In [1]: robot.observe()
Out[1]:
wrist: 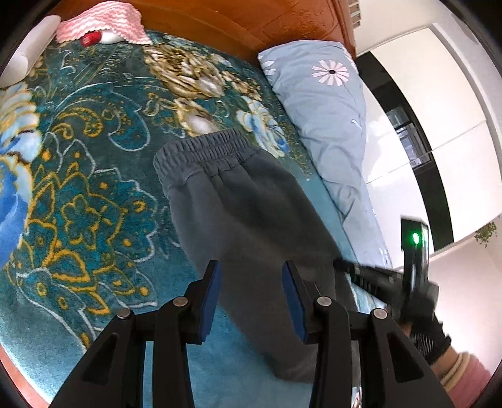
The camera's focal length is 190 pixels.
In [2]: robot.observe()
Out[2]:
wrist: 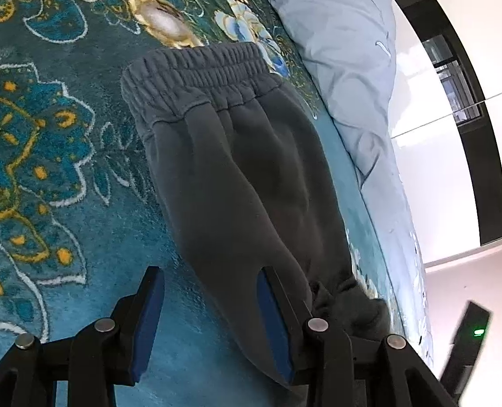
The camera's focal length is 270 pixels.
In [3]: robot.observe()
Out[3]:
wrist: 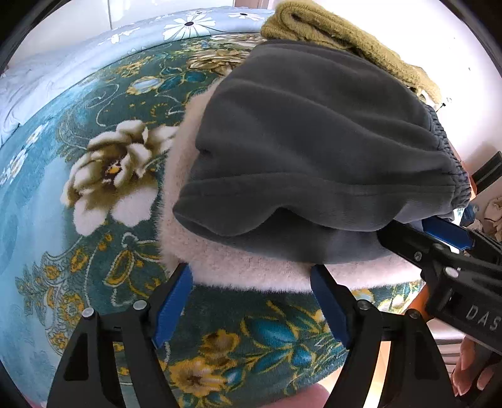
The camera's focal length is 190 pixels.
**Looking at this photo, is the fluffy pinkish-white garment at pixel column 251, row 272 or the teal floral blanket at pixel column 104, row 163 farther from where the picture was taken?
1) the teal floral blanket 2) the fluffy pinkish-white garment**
1) the teal floral blanket

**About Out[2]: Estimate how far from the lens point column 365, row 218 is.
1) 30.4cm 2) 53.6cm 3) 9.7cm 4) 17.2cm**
2) 53.6cm

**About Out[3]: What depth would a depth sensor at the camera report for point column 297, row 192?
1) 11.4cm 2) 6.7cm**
2) 6.7cm

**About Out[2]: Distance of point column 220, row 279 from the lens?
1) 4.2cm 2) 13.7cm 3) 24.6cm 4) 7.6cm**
2) 13.7cm

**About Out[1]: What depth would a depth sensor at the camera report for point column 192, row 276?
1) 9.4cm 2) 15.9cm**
2) 15.9cm

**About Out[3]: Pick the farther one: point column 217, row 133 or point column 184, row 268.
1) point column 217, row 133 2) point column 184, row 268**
2) point column 184, row 268

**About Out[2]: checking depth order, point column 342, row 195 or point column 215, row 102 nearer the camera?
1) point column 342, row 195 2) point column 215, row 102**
2) point column 215, row 102

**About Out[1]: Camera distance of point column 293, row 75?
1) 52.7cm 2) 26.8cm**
1) 52.7cm

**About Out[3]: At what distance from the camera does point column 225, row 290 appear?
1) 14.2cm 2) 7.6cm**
1) 14.2cm

